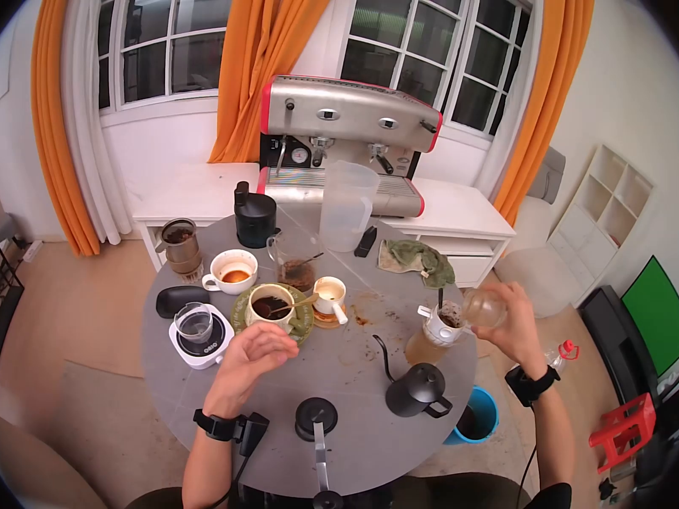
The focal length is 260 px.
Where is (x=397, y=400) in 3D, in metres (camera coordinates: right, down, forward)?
(0.101, 0.252, 0.395)

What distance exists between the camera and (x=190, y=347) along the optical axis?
395 mm

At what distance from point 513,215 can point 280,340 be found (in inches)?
74.30

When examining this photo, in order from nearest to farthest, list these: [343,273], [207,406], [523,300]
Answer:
1. [207,406]
2. [523,300]
3. [343,273]

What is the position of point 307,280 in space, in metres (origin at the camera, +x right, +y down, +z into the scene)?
(-0.071, 0.057, 0.572)

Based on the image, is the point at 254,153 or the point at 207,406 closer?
the point at 207,406

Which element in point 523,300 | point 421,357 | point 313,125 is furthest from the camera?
point 313,125

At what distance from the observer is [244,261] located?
0.563m

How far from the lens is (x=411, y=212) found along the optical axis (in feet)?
3.175

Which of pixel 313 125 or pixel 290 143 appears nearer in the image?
pixel 313 125

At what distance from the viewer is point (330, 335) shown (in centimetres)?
50.9

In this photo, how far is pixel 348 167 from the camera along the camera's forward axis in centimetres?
58.7

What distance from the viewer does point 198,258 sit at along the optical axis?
0.519 m

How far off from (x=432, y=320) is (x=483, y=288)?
0.104 meters

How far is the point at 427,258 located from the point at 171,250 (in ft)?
2.086

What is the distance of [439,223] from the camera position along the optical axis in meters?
1.100

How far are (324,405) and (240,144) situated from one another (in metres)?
1.188

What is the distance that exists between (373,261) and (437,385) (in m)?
0.385

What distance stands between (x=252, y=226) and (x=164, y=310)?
29.5cm

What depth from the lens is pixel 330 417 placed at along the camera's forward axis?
0.955ft

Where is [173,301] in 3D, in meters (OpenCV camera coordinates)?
(-0.344, 0.098, 0.459)

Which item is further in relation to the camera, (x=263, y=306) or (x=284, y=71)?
(x=284, y=71)

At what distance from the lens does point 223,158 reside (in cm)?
113.4
